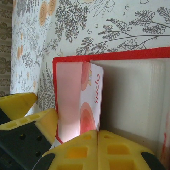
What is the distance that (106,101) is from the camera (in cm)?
10.0

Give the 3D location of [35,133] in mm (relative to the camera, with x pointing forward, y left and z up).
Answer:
(146, 51, -50)

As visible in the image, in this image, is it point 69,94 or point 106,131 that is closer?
point 106,131

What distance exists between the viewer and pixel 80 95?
0.424 feet

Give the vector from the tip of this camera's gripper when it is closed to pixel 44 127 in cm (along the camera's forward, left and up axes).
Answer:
(5.9, 5.2, -1.0)

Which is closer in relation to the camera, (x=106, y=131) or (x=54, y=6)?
(x=106, y=131)

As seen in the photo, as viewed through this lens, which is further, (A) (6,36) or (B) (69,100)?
(A) (6,36)

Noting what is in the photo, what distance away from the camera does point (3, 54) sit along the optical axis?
596mm

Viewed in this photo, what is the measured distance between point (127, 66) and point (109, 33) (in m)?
0.042

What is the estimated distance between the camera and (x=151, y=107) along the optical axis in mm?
70

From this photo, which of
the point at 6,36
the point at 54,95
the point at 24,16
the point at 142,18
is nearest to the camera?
the point at 142,18

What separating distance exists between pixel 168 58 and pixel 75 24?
0.116 meters

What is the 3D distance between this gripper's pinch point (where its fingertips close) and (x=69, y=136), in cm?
6.9

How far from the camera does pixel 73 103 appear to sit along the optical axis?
0.144m

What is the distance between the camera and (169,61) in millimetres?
64

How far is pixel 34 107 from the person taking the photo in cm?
28.2

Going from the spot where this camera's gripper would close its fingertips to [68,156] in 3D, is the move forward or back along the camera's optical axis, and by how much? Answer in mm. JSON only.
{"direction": "back", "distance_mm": 22}

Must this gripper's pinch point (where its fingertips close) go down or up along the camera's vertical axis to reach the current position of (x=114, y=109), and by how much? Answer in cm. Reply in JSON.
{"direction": "up", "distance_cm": 1.9}

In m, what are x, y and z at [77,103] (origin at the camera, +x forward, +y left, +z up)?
(0.136, 0.008, -0.018)

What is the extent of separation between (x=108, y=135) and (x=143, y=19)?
7.5cm

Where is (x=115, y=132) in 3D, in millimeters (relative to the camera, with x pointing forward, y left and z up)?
(92, -21, -32)

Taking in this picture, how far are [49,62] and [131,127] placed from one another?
0.172m

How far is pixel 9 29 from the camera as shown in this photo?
0.599 m

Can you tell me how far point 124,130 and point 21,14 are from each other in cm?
44.1

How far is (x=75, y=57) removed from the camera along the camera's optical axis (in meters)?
0.141

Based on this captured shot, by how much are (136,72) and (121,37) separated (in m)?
0.036

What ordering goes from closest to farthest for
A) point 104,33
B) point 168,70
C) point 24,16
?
point 168,70, point 104,33, point 24,16
